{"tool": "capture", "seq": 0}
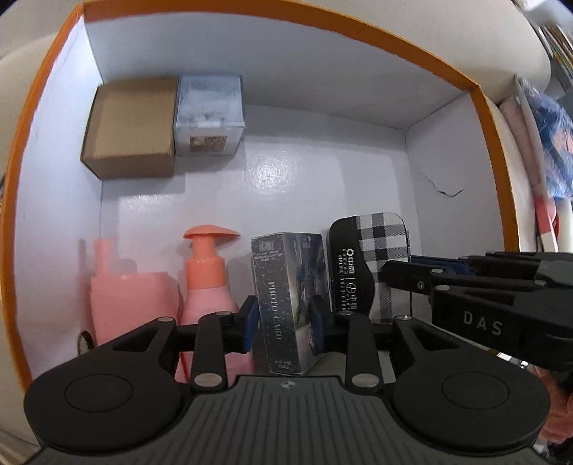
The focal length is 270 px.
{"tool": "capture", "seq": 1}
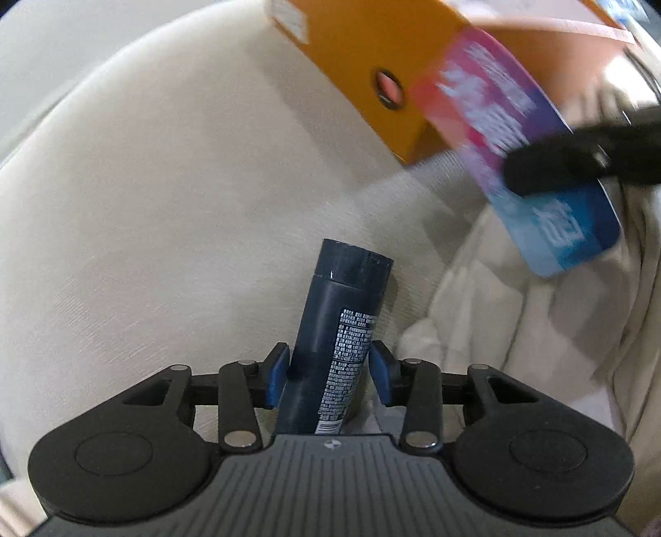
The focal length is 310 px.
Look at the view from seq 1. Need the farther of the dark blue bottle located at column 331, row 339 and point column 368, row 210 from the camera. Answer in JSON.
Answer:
{"answer": "point column 368, row 210"}
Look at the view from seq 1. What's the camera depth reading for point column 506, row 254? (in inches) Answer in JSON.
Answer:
{"answer_in": 6.6}
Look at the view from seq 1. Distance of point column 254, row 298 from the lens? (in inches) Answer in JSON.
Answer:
{"answer_in": 6.7}
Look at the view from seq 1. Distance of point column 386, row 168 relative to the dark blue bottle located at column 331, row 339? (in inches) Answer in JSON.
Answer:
{"answer_in": 4.6}
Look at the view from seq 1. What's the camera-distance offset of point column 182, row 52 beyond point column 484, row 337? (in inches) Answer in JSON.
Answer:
{"answer_in": 2.4}
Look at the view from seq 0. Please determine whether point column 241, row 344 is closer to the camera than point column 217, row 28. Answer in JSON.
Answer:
{"answer": true}
